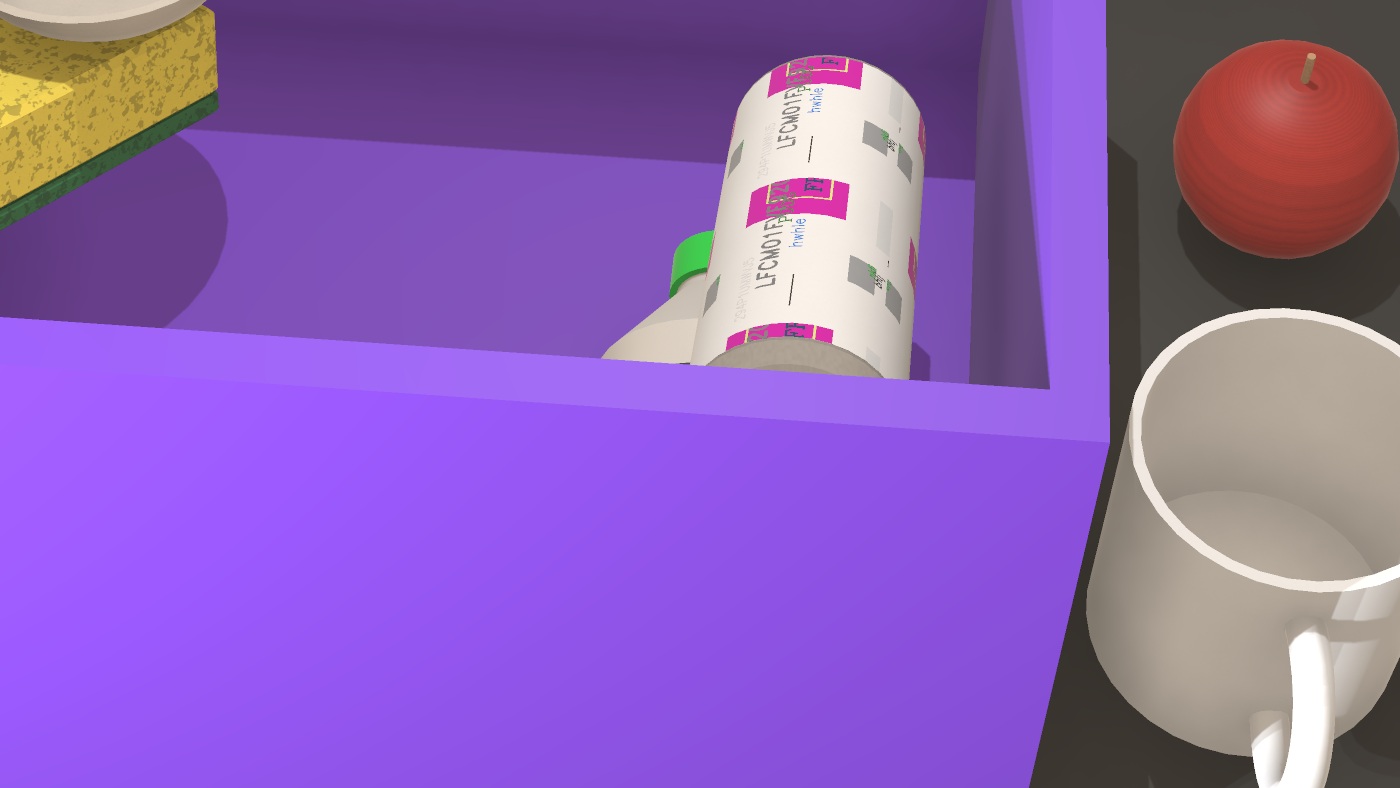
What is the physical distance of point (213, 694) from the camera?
1.861 feet

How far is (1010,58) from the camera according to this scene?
645 millimetres

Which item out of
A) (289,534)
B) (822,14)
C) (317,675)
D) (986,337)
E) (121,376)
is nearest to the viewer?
(121,376)

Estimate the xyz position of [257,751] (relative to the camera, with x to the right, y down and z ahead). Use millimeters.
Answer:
(-103, 84, 589)

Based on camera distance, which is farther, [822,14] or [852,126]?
[822,14]

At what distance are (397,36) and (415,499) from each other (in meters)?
0.347

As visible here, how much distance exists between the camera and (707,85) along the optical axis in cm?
79.7

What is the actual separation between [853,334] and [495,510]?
0.411 ft

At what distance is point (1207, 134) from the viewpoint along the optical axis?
72.8 cm

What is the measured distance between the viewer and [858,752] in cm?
56.3

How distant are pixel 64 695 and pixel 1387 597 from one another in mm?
312

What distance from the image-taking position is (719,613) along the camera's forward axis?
519 millimetres

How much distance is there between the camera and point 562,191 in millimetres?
772

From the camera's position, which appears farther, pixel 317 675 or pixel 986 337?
pixel 986 337

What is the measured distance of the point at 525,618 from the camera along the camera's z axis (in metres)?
0.527

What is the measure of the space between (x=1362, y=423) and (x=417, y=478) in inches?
11.37

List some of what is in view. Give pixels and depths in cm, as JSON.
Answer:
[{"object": "mug", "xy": [1271, 496], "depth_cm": 70.7}]

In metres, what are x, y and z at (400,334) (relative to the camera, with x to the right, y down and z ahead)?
(-0.088, -0.018, 0.741)
